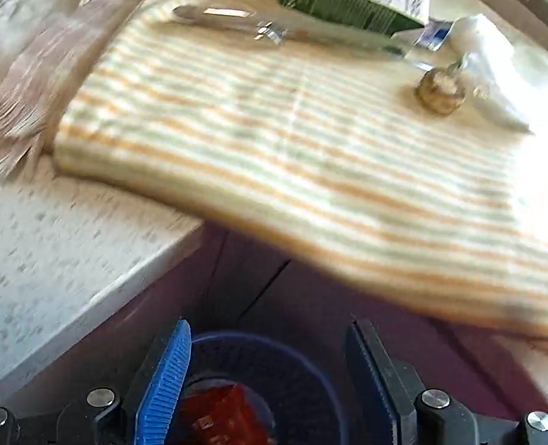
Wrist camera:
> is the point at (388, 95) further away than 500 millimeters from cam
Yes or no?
no
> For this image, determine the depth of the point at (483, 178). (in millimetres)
215 millimeters
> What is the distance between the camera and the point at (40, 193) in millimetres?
155 millimeters
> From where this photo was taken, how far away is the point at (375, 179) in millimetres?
192 millimeters
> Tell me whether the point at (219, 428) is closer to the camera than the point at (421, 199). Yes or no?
no
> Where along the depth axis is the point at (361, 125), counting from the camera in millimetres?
209 millimeters
